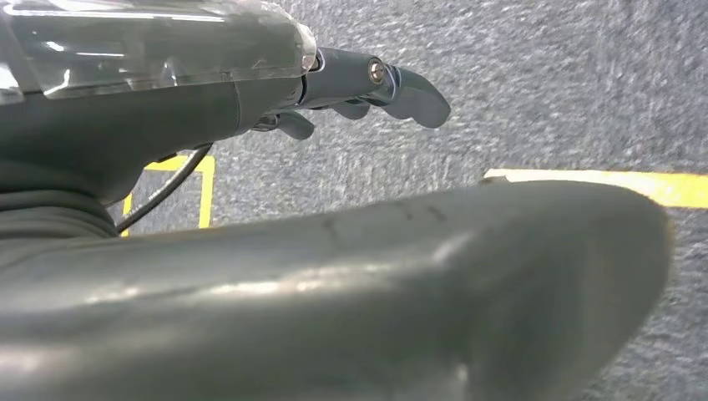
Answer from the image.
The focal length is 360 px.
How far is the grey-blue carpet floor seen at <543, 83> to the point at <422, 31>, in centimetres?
10.4 centimetres
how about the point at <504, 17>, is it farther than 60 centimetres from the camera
No
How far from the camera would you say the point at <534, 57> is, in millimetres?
246 millimetres
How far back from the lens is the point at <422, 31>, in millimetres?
289 millimetres
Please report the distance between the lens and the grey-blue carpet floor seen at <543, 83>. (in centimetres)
24.4 centimetres
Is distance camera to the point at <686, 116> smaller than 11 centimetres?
No
